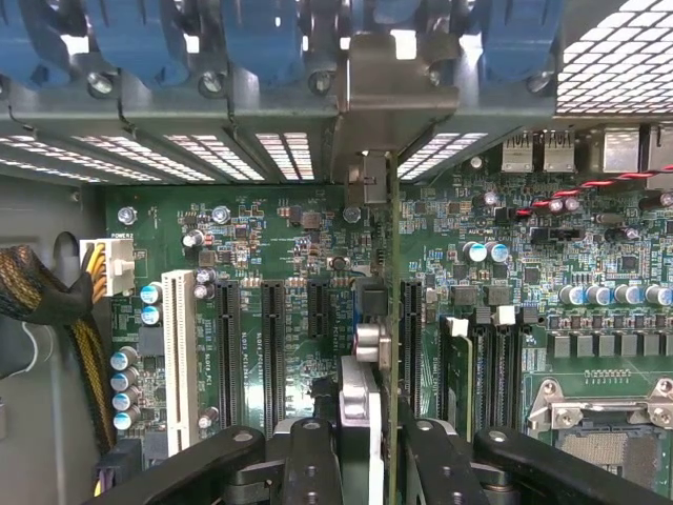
The point at (134, 297) is farther from the camera than the point at (24, 346) by forty-seven millimetres.
The point at (81, 376) is at a depth of one hundred seventy-six millimetres.
The distance from the camera to the point at (215, 287) is one hundred eighty-four millimetres.
The z-distance from the camera to the green motherboard at (285, 264) is one hundred eighty-seven millimetres.
The point at (346, 228) sits one hundred eighty-seven millimetres from the camera.
The distance between the lens and the point at (555, 438) is one hundred ninety-four millimetres.
The distance from the camera to the point at (521, 164) is one hundred seventy-three millimetres.
